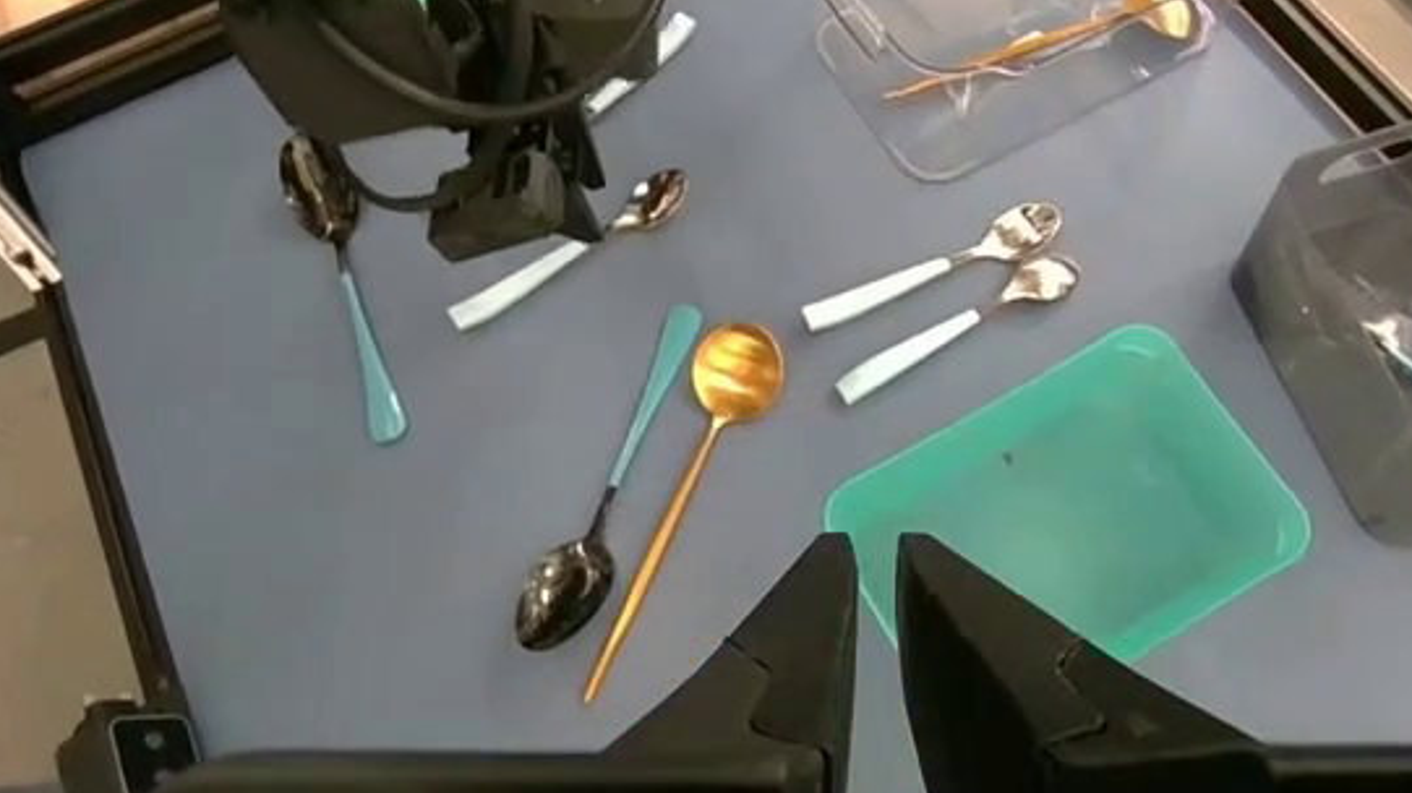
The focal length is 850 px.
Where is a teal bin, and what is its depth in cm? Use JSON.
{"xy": [1102, 489], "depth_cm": 43.9}
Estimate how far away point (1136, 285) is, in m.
0.478
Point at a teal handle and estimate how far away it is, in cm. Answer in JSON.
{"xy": [685, 319], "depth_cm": 47.9}
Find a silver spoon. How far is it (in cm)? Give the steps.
Position in the image: (1019, 233)
Opposite edges: (813, 330), (1060, 213)
Apparent size = √((1060 - 813)² + (330 - 213)²) = 273 px
True size ≈ 15.9 cm
Distance = focal length · true size / apparent size = 850 · 15.9 / 273 = 49.5 cm
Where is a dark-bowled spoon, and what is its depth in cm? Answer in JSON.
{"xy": [319, 191], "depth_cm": 49.7}
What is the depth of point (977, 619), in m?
0.079
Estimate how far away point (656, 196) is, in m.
0.505
